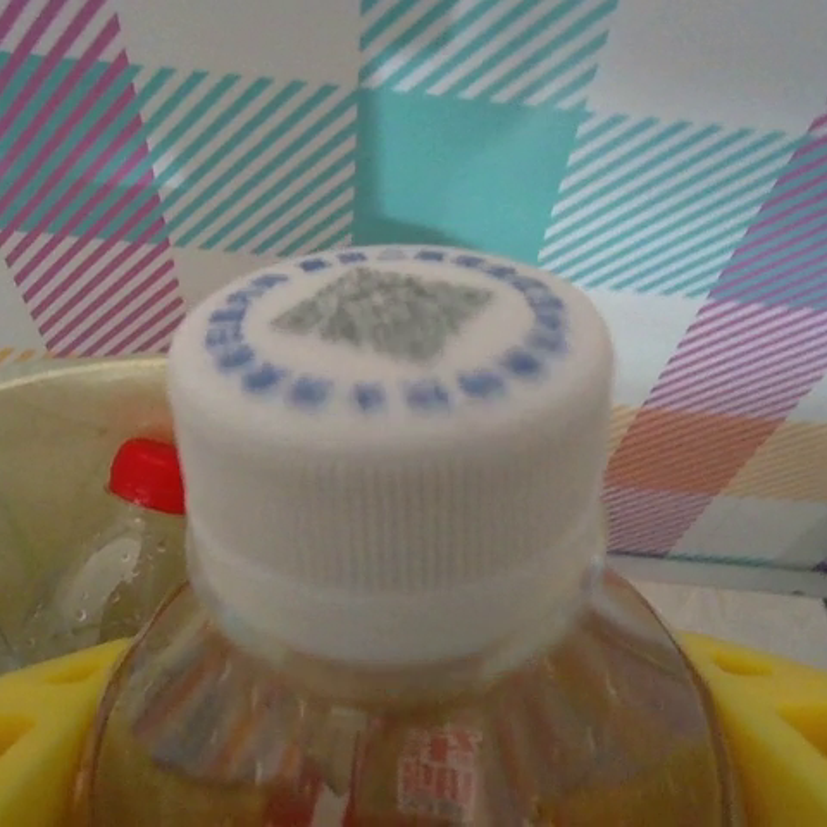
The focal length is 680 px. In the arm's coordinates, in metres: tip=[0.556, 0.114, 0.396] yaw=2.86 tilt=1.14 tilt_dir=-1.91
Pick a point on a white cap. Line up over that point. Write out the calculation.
White cap: pixel (393, 409)
Spot straight below the gripper: (402, 671)
Error right in the picture ≈ -0.006 m
Error up in the picture ≈ 0.004 m
Picture right, in the arm's axes = (cos(yaw), sin(yaw)) = (cos(2.86), sin(2.86)) = (-0.961, 0.278)
Picture up, in the arm's axes = (-sin(yaw), cos(yaw)) = (-0.278, -0.961)
Move = error right · picture right + error up · picture up = -0.006 · (-0.961, 0.278) + 0.004 · (-0.278, -0.961) = (0.005, -0.006) m
New position = tip + move = (0.556, 0.114) + (0.005, -0.006) = (0.561, 0.108) m
Length of the move = √(0.005² + (-0.006)²) = 0.008 m
Lined up already (within 0.02 m)? 0.008 < 0.02, so yes
